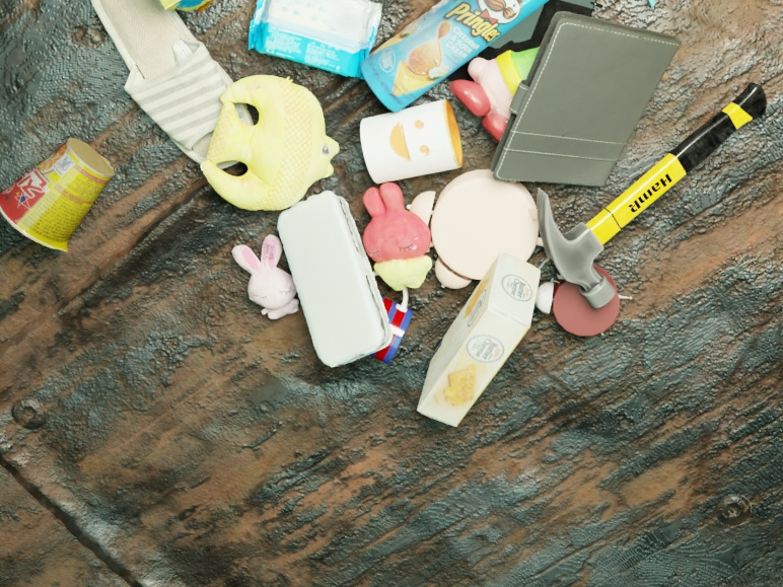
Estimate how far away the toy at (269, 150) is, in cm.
111.4
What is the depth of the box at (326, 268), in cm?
113.6
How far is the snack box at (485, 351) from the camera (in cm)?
113.3
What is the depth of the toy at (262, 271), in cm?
118.5
